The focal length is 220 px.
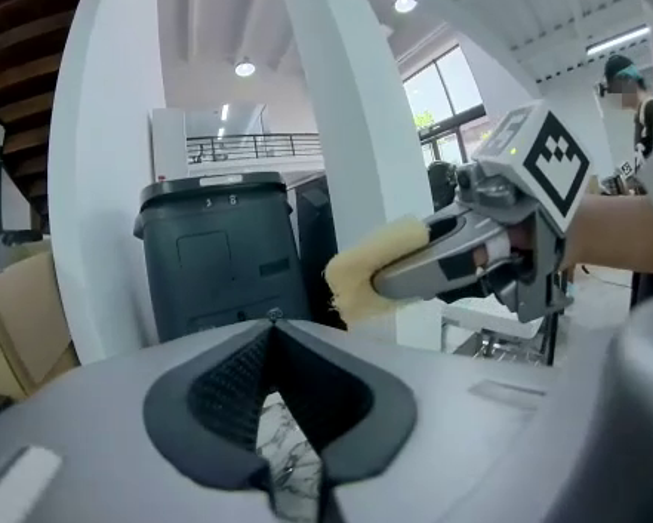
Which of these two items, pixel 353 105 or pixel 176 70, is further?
pixel 176 70

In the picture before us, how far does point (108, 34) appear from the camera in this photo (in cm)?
31.2

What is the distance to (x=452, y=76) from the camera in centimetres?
416.2

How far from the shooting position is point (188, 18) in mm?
2087

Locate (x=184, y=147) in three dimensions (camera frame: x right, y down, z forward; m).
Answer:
(-1.063, -0.846, 1.315)

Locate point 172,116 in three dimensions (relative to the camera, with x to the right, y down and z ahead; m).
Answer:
(-1.170, -1.105, 1.220)

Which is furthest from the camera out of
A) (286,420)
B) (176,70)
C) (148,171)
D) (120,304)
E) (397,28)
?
(397,28)

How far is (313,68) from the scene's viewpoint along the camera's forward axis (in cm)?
58.8

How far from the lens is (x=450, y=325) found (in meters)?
0.800

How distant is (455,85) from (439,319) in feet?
20.659

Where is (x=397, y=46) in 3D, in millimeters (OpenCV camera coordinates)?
(2103, -5137, 4029)

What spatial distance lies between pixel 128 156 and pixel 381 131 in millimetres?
1135

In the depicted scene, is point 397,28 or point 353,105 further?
point 397,28

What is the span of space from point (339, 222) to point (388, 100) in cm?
39.9

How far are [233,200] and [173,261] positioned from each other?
10.53 inches

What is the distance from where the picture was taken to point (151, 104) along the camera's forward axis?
1226 mm

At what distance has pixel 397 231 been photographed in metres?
0.182

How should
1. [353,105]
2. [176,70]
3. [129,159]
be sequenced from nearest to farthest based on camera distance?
1. [353,105]
2. [129,159]
3. [176,70]

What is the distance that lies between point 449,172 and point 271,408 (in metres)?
1.926

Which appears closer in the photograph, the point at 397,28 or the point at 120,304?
the point at 120,304

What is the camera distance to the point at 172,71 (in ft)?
9.906

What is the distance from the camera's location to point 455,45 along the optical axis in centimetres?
368.2

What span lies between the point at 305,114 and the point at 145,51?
4.980 m
